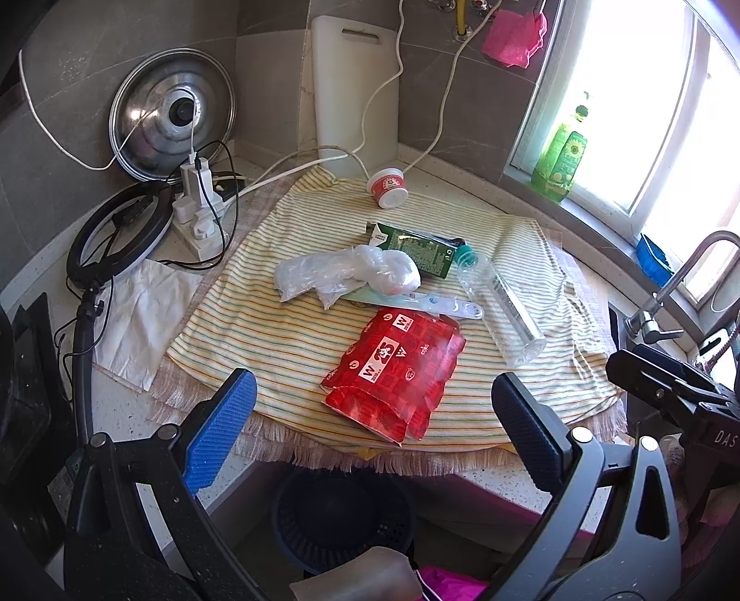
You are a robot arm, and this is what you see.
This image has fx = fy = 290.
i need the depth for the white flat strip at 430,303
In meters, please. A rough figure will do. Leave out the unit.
0.32
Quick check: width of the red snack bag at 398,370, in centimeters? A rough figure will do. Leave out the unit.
10
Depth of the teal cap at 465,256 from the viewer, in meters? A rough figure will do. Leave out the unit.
0.39
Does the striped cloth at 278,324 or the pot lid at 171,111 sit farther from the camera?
pot lid
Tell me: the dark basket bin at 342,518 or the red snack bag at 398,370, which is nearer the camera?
red snack bag
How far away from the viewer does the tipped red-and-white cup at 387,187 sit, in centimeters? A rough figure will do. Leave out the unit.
46
